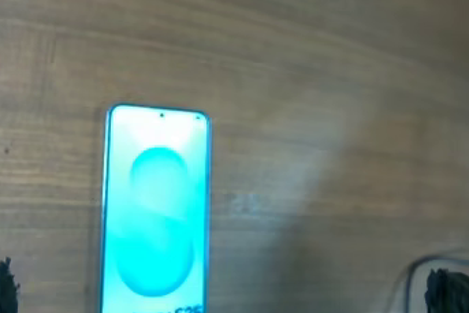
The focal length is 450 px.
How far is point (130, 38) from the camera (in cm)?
29.4
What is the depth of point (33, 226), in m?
0.25
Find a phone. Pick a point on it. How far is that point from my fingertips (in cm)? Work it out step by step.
Where the fingertips would meet: pixel (227, 292), depth ≈ 9.5 cm
Phone: pixel (156, 152), depth ≈ 28.6 cm
Forward = object depth - fingertip depth = 28.6 - 9.5 = 19.1 cm
Right of the fingertips ≈ -4.8 cm
Down from the fingertips ≈ -2.3 cm
Straight-line distance = sqrt(forward^2 + right^2 + down^2) = sqrt(19.1^2 + (-4.8)^2 + (-2.3)^2) = 19.8 cm
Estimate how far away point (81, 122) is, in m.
0.27
